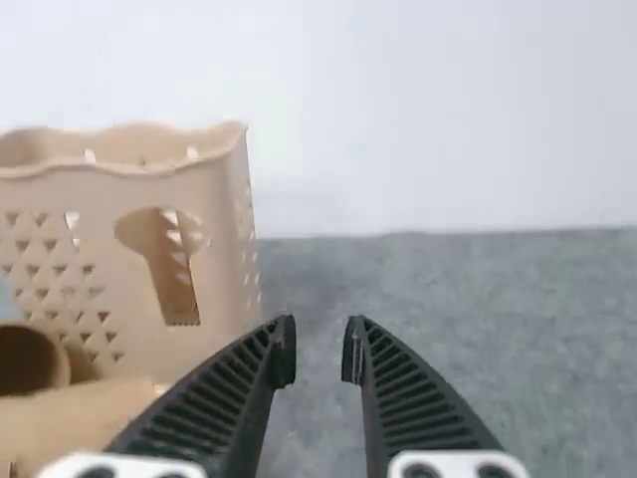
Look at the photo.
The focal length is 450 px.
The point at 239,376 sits 0.10m from the camera.
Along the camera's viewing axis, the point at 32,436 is 0.19m out.
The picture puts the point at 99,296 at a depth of 0.26m.
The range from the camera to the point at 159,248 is 0.31m.
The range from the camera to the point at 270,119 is 0.44m.
